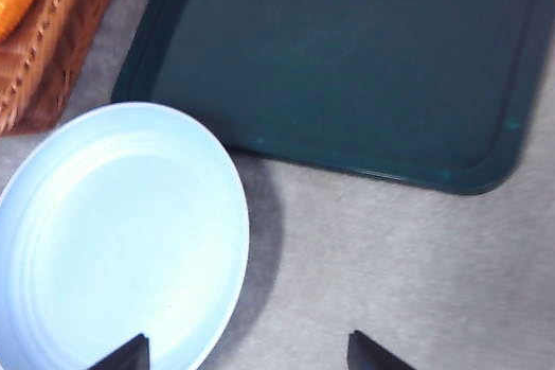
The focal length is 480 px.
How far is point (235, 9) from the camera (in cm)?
33.3
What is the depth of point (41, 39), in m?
0.309
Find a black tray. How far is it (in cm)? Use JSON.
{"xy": [356, 75], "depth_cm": 28.4}
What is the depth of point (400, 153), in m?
0.261
